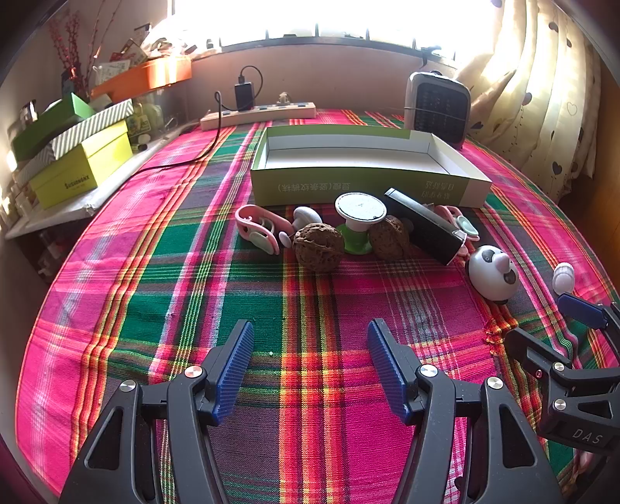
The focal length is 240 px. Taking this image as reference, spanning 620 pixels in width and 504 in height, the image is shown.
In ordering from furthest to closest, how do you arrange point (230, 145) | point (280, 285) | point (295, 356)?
point (230, 145)
point (280, 285)
point (295, 356)

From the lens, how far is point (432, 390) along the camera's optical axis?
0.06m

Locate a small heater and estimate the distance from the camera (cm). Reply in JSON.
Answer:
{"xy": [438, 107], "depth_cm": 28.6}

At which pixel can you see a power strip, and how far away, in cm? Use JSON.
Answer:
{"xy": [258, 114], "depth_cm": 42.4}

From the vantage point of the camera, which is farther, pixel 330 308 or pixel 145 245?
pixel 145 245

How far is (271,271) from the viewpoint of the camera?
0.15 meters

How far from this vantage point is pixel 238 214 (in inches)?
6.61

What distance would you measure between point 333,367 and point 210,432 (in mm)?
69

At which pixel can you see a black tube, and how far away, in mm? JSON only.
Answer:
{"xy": [426, 225], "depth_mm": 145}

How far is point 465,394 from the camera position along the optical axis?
61 millimetres

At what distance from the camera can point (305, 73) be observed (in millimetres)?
499

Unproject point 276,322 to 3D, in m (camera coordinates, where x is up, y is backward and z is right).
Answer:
(-0.032, -0.128, -0.019)

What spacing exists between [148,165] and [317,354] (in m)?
0.39

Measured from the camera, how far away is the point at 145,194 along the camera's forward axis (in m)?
0.24

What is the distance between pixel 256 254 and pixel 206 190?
0.12 meters

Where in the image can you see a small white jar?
(563, 277)

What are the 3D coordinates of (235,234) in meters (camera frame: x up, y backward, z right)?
(0.023, -0.179, -0.058)

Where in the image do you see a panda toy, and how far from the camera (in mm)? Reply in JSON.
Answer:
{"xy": [492, 273], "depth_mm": 128}

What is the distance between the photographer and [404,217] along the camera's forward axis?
0.503 ft

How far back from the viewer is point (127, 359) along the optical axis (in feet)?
0.34

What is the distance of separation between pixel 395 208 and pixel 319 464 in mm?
157

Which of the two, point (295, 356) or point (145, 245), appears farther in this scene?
point (145, 245)
